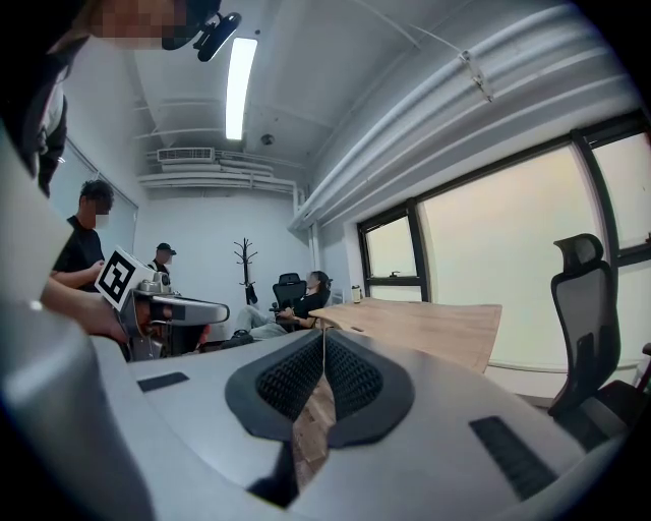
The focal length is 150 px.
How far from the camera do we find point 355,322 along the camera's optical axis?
3.242 ft

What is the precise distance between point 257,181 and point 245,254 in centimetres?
124.9

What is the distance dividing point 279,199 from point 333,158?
1.26 m

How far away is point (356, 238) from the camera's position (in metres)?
2.17

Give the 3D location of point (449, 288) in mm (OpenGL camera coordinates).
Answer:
(1123, -293, -1192)

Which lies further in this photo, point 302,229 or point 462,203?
point 302,229

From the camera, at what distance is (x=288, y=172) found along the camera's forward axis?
260.8cm

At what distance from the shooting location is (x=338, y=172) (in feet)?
4.12

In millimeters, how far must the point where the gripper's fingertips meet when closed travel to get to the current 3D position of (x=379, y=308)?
1263

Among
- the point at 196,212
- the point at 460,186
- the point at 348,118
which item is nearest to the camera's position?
the point at 460,186

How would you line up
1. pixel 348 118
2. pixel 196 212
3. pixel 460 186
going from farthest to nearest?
pixel 196 212
pixel 348 118
pixel 460 186

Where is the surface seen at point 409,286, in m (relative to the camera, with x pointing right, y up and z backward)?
(0.909, -0.329, -1.575)

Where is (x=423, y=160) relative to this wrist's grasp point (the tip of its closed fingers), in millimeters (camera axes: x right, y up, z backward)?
(755, 804, -861)

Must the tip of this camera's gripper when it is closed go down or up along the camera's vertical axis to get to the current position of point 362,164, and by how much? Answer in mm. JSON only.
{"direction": "up", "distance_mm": 819}

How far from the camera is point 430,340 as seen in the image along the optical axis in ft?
1.86

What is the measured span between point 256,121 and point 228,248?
1925mm

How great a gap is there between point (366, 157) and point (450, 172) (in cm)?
66.5

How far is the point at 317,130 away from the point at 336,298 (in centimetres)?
253.4

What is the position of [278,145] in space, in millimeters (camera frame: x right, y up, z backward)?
(-805, 1832, -2137)

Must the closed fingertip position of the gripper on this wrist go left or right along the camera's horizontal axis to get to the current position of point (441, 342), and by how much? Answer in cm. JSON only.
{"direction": "right", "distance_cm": 49.9}

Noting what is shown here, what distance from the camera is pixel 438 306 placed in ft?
3.19

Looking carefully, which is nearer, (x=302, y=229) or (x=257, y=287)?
(x=257, y=287)

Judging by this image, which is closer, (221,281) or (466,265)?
(466,265)

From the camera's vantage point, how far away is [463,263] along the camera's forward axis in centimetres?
106.7

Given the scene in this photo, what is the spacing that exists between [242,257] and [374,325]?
2.15 metres

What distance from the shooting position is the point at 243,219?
7.748ft

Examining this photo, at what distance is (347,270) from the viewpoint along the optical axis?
2.07 metres
